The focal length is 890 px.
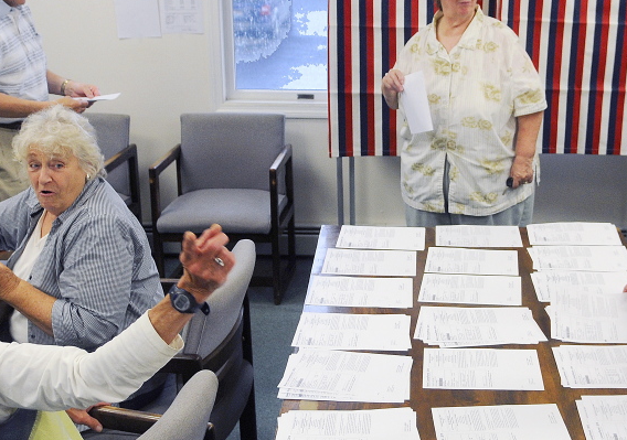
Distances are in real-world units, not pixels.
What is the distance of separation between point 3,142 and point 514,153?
2018 mm

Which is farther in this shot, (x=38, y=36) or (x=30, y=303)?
(x=38, y=36)

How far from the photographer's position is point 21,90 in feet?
11.9

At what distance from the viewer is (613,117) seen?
4.07 m

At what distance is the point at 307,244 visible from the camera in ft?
15.9

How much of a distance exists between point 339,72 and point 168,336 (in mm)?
2795

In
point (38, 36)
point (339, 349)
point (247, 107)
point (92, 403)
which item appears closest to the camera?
point (92, 403)

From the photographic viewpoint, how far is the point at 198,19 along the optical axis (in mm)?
4581

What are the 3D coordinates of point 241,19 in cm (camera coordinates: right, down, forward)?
(-38, -105, 472)

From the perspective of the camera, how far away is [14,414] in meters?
1.58

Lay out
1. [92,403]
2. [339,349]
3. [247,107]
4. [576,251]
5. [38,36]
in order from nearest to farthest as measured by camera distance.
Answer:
1. [92,403]
2. [339,349]
3. [576,251]
4. [38,36]
5. [247,107]

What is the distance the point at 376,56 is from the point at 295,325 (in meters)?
1.28

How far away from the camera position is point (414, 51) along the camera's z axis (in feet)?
10.3

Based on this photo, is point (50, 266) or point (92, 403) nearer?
point (92, 403)

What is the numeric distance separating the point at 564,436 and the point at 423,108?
1.63 m

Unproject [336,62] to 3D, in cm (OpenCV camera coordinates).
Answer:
(11, -72, 409)

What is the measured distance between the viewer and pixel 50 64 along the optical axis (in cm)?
471

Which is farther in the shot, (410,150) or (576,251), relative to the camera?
(410,150)

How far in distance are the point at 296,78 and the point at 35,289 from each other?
2774 millimetres

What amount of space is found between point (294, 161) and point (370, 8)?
1037 millimetres

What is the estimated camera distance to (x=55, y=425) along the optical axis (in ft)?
5.46

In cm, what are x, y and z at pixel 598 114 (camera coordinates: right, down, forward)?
(134, -50, 408)

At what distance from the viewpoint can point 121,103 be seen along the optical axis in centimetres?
474
